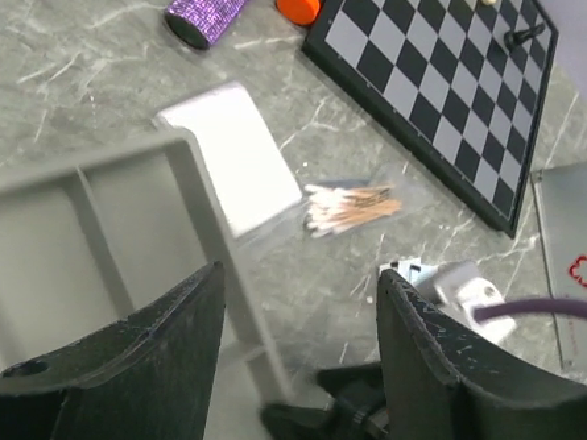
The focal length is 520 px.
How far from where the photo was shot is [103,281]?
0.309 meters

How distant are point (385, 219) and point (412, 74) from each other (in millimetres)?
136

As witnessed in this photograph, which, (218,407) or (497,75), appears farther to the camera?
(497,75)

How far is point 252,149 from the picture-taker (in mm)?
356

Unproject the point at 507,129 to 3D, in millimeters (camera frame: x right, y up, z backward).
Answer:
(236, 100, -555)

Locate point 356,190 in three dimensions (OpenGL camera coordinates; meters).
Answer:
(0.054, 0.025, -0.437)

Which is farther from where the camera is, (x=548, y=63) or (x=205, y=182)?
(x=548, y=63)

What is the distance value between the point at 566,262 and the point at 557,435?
0.632 metres

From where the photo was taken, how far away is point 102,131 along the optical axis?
31.8 centimetres

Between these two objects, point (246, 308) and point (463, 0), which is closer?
point (246, 308)

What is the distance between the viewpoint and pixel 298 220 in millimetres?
399

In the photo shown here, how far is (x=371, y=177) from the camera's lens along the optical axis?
0.452 m

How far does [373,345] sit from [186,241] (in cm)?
19.2

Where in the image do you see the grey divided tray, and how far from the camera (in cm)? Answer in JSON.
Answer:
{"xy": [20, 227], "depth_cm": 28.5}

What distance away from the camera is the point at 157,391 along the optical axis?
91mm

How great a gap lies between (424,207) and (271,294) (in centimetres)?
19.2

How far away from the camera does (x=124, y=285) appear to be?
306 millimetres

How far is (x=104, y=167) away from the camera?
301 millimetres
